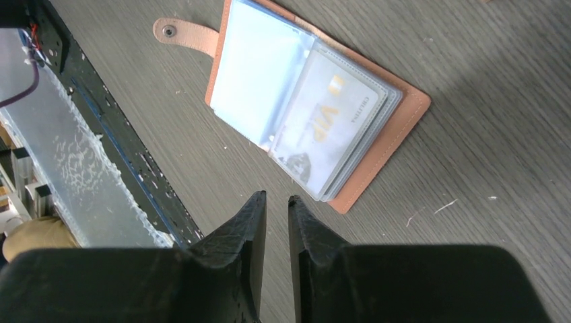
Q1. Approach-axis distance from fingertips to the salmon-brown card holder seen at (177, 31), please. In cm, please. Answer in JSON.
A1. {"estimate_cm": 15.3}

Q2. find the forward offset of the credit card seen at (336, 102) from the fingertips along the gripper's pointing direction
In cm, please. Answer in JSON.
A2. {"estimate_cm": 6.3}

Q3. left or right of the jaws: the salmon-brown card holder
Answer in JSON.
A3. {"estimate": "left"}

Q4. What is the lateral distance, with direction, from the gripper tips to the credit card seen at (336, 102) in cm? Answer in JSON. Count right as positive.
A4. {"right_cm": 3.7}

